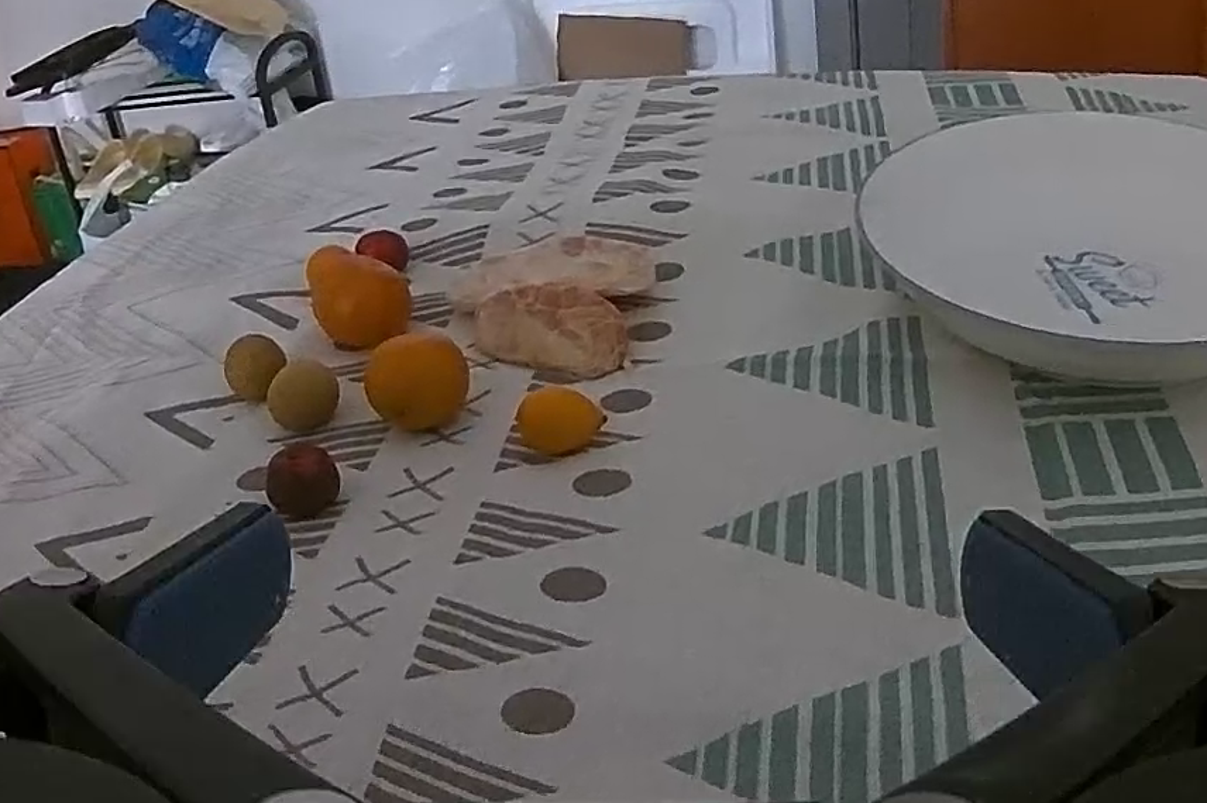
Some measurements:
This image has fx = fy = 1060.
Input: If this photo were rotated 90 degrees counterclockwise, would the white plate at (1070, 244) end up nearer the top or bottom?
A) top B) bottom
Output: A
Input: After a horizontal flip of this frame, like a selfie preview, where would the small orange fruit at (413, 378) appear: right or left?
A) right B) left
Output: A
